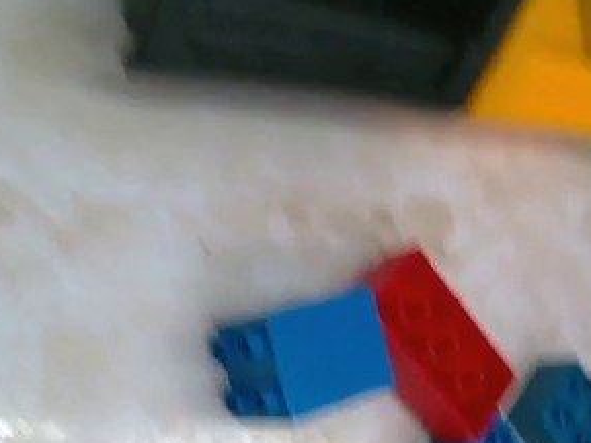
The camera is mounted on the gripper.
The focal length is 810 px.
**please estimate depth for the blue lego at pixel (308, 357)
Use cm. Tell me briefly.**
Depth: 22.9 cm.

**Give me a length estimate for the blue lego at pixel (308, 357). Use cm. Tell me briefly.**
around 4.8 cm

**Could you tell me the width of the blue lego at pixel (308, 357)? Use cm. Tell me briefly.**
Roughly 2.9 cm.

